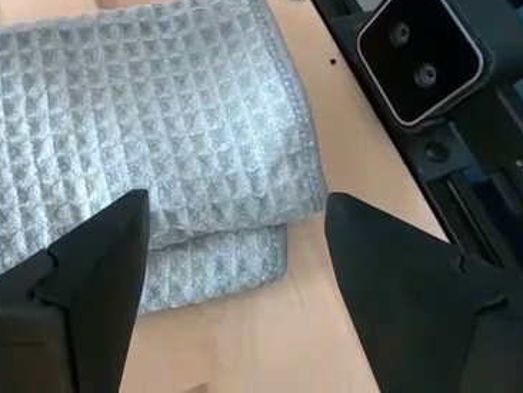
Along the approach direction, how far must the gripper still advance to reach the folded towel at (x=25, y=123)?
About 53 millimeters.
Along the gripper's own up/down axis, how far is the folded towel at (x=25, y=123) from the gripper's pointing line?
8 millimeters up.
Need to know: does aligning with the folded towel at (x=25, y=123) require a leftward move of the jaws? (yes/no)
yes
